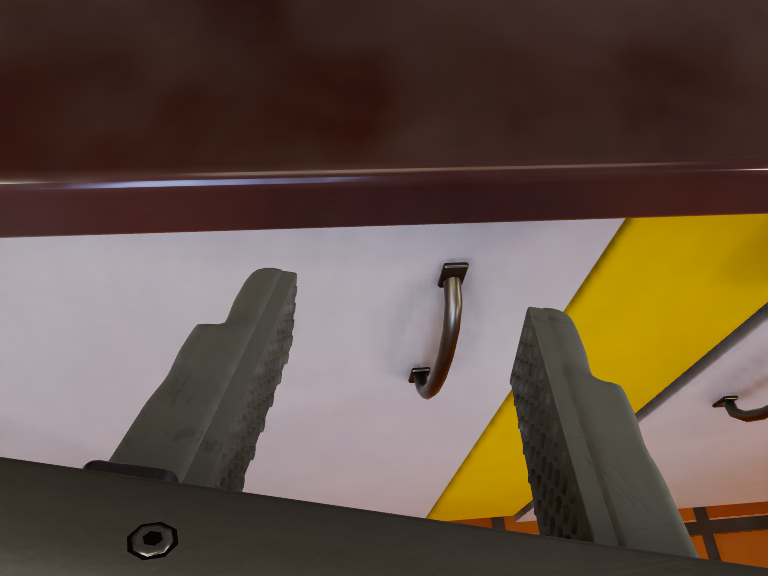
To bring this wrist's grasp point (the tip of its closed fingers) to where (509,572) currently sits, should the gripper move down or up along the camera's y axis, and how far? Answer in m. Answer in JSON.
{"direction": "down", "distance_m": 0.019}

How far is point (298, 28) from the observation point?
0.250 meters

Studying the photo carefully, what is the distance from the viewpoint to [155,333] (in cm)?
35.7

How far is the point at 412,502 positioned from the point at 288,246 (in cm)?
54.5

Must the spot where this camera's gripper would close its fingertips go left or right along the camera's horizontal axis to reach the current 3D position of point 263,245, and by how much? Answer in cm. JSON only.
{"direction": "left", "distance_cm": 5.6}

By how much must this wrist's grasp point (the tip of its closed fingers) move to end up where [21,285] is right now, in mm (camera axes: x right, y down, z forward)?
(-162, -10, 142)

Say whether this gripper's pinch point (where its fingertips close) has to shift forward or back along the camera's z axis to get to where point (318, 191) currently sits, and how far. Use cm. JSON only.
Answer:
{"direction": "forward", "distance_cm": 6.1}

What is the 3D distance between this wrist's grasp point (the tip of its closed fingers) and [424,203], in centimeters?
8.2

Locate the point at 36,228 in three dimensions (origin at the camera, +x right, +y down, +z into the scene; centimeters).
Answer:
(-11.2, -1.9, 22.8)

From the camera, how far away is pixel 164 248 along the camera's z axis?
29.0 cm

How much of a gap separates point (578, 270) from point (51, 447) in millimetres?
383

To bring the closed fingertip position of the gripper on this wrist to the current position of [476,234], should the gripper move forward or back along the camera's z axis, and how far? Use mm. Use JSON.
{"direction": "forward", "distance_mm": 140}

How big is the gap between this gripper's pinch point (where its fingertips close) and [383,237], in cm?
13.8

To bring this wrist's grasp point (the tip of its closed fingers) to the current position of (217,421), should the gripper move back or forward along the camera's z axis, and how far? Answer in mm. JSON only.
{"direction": "back", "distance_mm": 57}

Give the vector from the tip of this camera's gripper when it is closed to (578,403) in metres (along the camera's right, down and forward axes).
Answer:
(0.029, 0.011, -0.040)

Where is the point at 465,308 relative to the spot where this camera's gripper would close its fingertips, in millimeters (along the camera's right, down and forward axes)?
(37, 2, 202)

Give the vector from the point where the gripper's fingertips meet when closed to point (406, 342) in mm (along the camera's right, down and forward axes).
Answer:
(7, 22, 233)

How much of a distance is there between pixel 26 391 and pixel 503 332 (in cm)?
27.5

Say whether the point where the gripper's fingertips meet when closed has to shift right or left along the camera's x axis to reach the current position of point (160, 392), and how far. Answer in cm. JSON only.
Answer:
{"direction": "left", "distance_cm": 4.0}

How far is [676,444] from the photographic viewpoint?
658 mm
